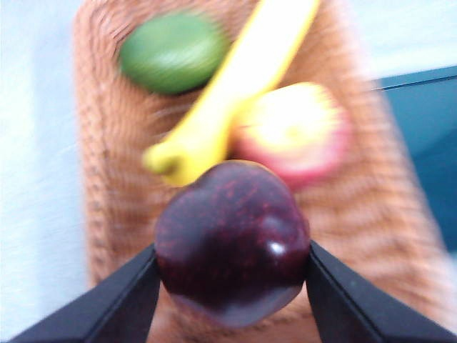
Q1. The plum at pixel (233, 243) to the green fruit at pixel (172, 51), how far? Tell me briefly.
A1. Roughly 187 mm in a straight line.

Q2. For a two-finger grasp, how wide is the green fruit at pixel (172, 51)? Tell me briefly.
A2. About 63 mm.

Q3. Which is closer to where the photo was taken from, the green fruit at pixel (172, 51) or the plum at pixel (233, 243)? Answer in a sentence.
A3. The plum is closer.

